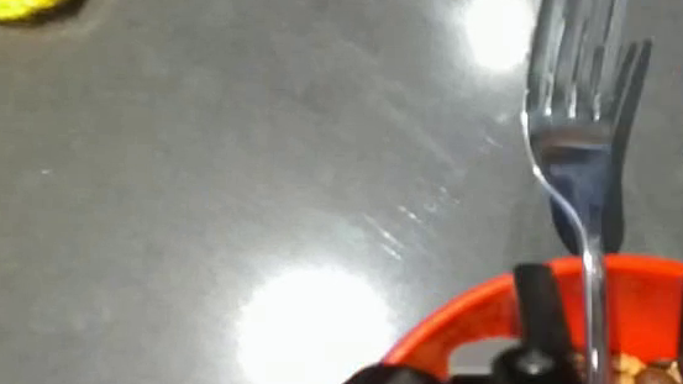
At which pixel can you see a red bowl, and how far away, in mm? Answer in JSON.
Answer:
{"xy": [642, 282], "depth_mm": 205}

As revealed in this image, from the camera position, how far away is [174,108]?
28.2 centimetres

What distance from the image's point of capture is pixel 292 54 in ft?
0.92

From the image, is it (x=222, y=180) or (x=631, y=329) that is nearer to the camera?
(x=631, y=329)

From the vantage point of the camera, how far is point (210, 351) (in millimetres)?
261

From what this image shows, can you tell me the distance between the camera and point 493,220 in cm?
25.8

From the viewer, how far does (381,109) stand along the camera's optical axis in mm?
272

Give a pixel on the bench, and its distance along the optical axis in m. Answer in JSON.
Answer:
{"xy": [227, 72], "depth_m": 0.282}

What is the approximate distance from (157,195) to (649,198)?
144mm

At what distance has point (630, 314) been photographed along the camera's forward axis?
0.709 ft

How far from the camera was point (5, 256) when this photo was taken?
10.92 inches

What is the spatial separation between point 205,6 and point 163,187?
58mm

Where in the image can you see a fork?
(582, 173)

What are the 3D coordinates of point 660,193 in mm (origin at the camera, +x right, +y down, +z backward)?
(92, 0, -254)

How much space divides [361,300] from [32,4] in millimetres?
131

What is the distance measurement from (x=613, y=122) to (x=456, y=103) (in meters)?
0.05

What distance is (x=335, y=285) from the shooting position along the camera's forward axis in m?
0.26

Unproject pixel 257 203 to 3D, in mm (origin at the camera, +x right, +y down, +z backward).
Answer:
(-24, 3, -270)

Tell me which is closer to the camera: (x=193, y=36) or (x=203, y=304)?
(x=203, y=304)

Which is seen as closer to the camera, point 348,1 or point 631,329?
point 631,329
